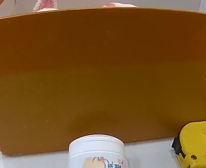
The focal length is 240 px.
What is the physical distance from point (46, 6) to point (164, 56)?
0.178 m

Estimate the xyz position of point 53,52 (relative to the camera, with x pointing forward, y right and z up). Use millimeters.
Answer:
(142, -30, 20)

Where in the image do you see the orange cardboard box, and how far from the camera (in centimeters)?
(126, 82), 16.4 centimeters

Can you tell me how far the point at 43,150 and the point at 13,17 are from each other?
0.371ft

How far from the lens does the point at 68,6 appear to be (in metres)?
0.331

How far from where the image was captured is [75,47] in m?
0.144

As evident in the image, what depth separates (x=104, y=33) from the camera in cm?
14.2

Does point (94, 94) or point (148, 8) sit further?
point (94, 94)

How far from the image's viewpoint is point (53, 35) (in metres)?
0.136

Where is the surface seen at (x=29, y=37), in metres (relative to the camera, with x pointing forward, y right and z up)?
(0.134, -0.043, 0.029)

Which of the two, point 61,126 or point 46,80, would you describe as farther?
point 61,126

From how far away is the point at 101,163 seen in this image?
141 millimetres

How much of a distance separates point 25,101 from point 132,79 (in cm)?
7.5

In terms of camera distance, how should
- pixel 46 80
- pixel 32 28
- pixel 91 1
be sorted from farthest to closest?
pixel 91 1 → pixel 46 80 → pixel 32 28

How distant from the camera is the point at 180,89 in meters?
0.176

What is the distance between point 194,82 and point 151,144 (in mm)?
68

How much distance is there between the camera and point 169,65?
0.162 m

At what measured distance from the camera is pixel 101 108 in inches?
6.83
